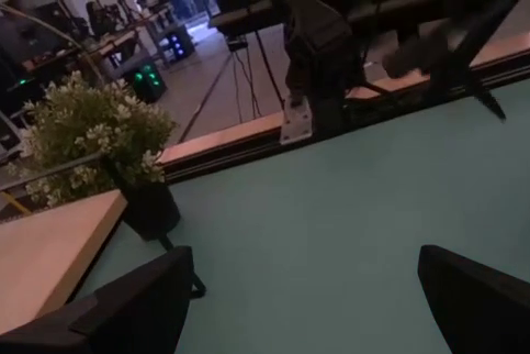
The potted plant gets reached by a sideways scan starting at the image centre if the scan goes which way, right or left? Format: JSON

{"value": "left"}

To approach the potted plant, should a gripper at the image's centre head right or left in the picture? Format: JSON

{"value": "left"}

